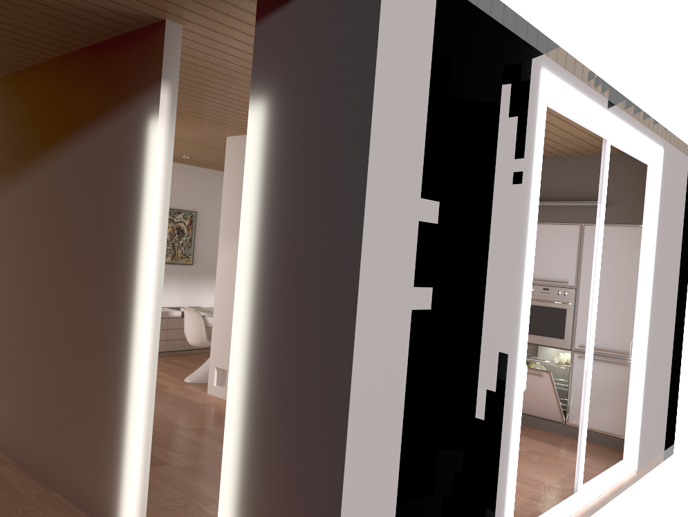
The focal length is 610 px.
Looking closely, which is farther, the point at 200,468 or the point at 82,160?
the point at 200,468

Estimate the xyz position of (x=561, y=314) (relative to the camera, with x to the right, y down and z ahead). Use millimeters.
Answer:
(2118, 547, 5967)

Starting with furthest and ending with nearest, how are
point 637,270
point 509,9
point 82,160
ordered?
point 637,270 > point 82,160 > point 509,9

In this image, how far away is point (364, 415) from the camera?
2280 millimetres

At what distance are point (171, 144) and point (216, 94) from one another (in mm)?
1575

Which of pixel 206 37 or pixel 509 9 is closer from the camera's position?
pixel 509 9

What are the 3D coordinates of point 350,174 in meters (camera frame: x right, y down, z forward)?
(0.03, -0.31, 2.26)

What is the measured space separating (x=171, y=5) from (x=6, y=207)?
234cm

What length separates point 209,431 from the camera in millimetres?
5157

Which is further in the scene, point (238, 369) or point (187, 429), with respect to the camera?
point (187, 429)

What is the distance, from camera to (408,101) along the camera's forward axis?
236 cm

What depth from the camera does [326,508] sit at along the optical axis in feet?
7.43

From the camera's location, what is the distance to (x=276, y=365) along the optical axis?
8.11 ft

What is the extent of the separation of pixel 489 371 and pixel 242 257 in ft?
4.35

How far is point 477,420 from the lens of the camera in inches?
115

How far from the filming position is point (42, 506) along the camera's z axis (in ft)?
11.5

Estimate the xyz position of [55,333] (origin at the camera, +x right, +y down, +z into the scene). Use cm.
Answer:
(-179, 47, 382)

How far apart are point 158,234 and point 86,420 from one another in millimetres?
1213

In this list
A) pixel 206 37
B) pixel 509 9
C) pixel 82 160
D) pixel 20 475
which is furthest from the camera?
pixel 20 475

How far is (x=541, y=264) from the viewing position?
613cm

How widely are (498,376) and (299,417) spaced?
3.83 ft

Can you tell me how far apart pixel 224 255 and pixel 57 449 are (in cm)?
294

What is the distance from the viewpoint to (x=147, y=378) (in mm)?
3191
